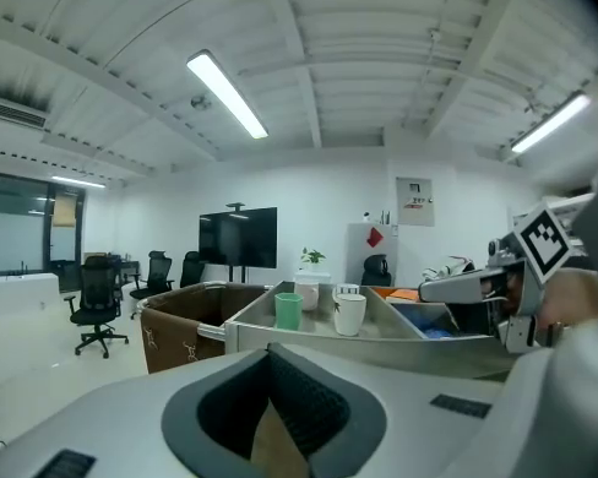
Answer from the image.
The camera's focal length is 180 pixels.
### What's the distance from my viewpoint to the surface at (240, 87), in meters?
It's about 1.541 m away.

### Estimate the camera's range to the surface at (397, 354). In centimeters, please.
I'd say 24.3 cm.

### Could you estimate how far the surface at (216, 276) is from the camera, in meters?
Depth: 2.573 m.

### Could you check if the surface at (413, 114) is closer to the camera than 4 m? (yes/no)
yes

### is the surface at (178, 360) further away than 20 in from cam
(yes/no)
no

